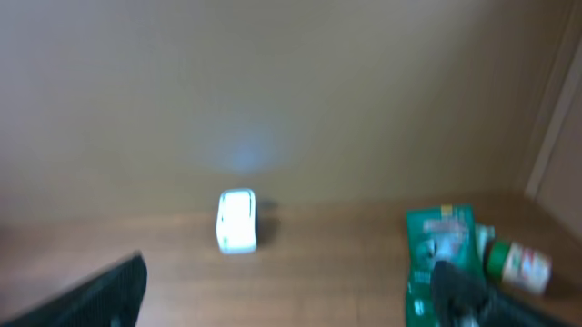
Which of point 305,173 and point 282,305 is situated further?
point 305,173

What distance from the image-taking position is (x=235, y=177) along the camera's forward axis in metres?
0.78

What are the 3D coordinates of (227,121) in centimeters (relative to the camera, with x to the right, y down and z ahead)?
(-14.3, -9.8, 70.1)

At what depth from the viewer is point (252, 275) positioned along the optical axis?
62.7 centimetres

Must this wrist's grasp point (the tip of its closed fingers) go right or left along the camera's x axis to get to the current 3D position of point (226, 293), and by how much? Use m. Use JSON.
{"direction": "left", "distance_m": 0.124}

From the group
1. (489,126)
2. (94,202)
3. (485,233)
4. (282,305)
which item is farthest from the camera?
(94,202)

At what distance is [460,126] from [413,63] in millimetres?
202

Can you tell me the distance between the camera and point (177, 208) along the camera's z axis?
0.84 m

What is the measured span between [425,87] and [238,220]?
0.52 metres

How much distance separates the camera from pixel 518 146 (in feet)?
2.34

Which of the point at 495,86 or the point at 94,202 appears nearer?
the point at 495,86

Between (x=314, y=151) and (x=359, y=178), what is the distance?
0.479 feet

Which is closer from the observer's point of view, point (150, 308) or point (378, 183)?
point (150, 308)

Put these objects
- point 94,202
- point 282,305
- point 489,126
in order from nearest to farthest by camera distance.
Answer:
point 282,305, point 489,126, point 94,202

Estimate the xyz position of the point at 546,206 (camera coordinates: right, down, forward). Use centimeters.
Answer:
(62.9, 10.7, 71.0)

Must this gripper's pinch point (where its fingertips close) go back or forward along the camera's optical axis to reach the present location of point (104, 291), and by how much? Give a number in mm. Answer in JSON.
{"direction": "back", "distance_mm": 22}

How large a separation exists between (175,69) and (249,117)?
0.625ft

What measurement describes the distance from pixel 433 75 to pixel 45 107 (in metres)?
0.90

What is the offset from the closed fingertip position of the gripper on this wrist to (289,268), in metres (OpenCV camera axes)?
(0.003, 0.193, 0.538)

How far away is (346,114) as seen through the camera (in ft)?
2.25

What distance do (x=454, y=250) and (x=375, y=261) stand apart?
0.511 ft

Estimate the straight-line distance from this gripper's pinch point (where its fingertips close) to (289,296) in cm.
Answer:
52.9

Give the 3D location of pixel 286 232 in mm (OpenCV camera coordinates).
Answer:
(-3, 174, 729)

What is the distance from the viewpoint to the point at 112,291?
0.250 ft

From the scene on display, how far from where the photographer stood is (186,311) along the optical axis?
571 mm

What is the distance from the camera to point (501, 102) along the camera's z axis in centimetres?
66.0

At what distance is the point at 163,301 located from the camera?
1.955 ft
